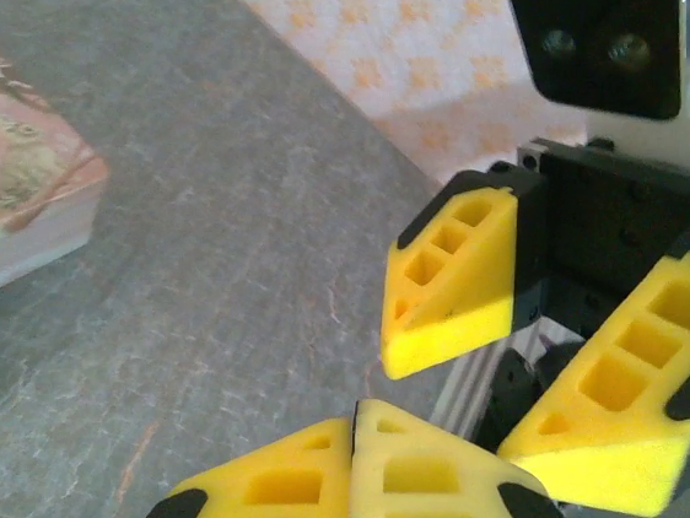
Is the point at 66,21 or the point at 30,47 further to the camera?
the point at 66,21

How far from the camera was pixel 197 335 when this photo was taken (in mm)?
405

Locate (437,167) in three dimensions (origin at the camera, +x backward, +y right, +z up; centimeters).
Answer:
(-76.3, 14.7, 14.5)

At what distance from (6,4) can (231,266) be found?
367mm

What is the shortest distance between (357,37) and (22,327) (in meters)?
0.598

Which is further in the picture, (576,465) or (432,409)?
(432,409)

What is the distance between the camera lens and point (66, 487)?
0.304m

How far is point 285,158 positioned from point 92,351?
321 millimetres

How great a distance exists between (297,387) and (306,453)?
36.3 centimetres

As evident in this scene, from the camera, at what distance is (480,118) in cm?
69.5

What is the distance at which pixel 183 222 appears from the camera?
460 millimetres

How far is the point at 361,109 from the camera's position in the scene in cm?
78.2

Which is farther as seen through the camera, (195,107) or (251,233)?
(195,107)

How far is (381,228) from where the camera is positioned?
609mm

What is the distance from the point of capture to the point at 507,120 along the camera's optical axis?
2.227 ft

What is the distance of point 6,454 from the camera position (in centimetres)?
29.8

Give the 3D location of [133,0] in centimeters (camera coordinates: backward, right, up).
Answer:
(-60.6, -27.0, 33.0)

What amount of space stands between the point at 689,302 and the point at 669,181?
4.0 cm

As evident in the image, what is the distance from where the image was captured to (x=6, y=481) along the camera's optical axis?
291 millimetres

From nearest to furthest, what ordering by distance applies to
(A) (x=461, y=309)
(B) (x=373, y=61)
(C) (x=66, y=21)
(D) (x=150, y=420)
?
(A) (x=461, y=309)
(D) (x=150, y=420)
(C) (x=66, y=21)
(B) (x=373, y=61)

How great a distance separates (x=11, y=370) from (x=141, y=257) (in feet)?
0.430

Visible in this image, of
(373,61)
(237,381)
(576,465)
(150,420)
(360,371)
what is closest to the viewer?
(576,465)

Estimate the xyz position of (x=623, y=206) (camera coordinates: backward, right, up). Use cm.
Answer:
(-14.1, 8.2, 1.5)
